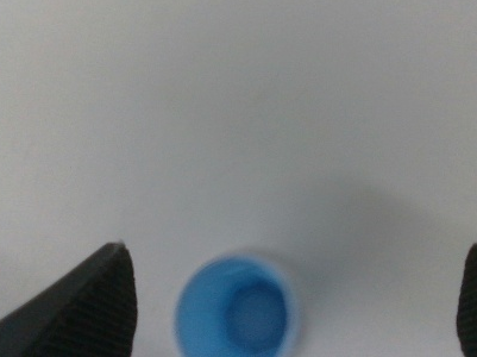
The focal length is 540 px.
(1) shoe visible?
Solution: no
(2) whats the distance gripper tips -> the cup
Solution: 26.0 centimeters
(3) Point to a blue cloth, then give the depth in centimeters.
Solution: not in view
